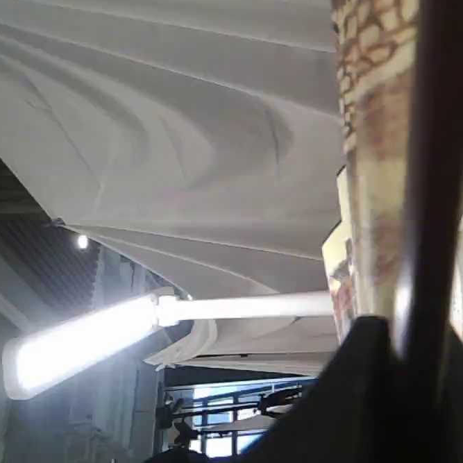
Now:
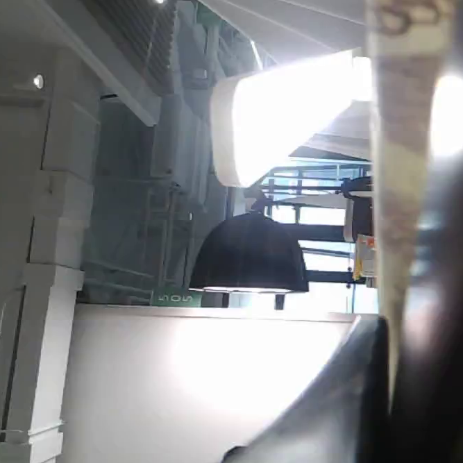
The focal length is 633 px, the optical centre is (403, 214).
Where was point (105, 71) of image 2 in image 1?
[23, 321]
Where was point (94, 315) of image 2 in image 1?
out of view
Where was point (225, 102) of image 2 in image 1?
[7, 343]
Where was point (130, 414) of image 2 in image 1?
out of view
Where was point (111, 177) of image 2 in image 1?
[25, 430]
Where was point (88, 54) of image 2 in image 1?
[6, 306]
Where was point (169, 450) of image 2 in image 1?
out of view
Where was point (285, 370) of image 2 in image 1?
out of view
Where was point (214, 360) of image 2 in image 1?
out of view
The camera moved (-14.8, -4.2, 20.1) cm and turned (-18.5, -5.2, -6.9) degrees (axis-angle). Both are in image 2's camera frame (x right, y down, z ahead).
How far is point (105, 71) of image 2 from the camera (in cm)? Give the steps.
Same point in image 1: (23, 321)
Lens distortion: small
Without the rotation = (23, 321) rotated by (18.5, 5.2, 6.9) degrees = (97, 73)
Disparity in x = 97 - 105 = -8 px, too small to triangulate
Depth: about 440.7 cm
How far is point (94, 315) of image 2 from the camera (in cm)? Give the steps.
Same point in image 1: out of view, so can't triangulate
Depth: about 459.4 cm
